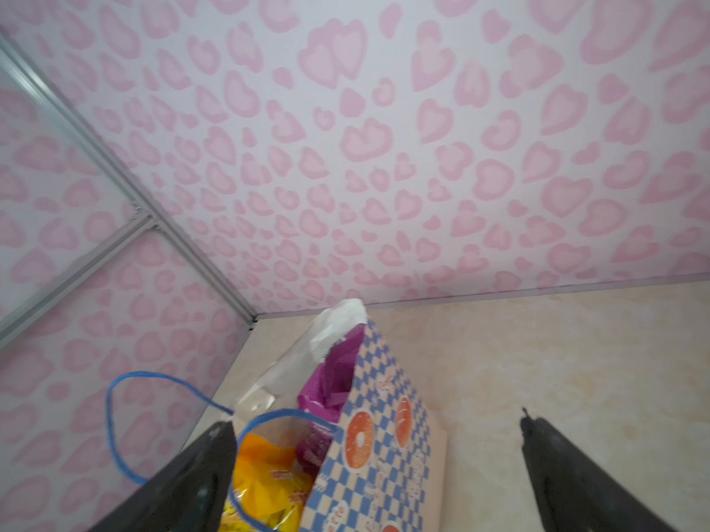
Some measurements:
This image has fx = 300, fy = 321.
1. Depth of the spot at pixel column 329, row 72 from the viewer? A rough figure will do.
About 19 in
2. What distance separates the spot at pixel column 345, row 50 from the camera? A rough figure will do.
About 18 in
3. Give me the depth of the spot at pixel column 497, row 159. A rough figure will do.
About 19 in
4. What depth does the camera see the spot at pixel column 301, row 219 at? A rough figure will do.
About 27 in
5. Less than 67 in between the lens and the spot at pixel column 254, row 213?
Yes
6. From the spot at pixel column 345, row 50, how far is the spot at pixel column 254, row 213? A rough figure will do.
About 16 in
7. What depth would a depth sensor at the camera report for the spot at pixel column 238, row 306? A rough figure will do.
About 39 in
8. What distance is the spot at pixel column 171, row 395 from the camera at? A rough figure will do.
About 32 in
